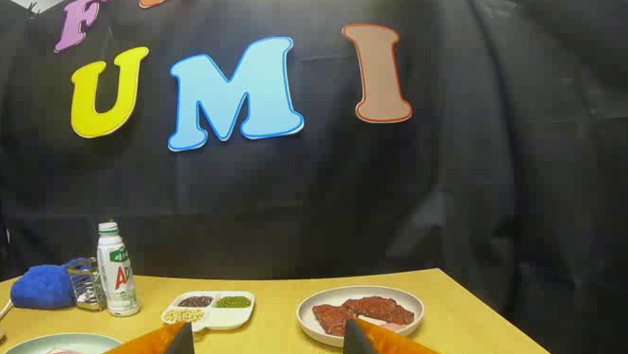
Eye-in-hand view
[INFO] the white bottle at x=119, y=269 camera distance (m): 0.444
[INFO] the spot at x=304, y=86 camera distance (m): 0.694
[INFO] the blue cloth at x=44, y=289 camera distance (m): 0.386
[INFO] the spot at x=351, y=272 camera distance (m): 0.700
